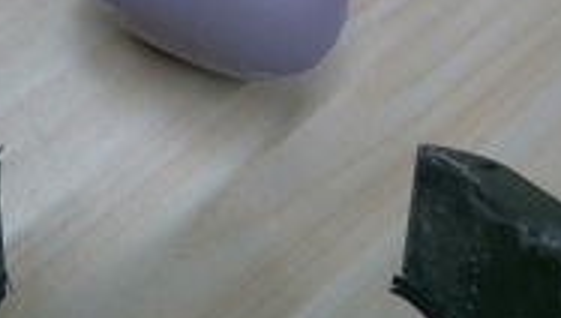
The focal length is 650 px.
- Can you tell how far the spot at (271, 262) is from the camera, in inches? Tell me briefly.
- 4.9 inches, roughly.
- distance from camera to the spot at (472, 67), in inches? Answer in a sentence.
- I'd say 6.1 inches.
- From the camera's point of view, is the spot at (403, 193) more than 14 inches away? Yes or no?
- no
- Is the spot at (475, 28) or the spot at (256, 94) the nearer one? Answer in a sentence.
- The spot at (256, 94) sits closer.
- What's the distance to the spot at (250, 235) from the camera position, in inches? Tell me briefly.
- Somewhere near 4.9 inches.
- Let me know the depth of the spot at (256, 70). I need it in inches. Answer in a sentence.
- I'd say 4.6 inches.
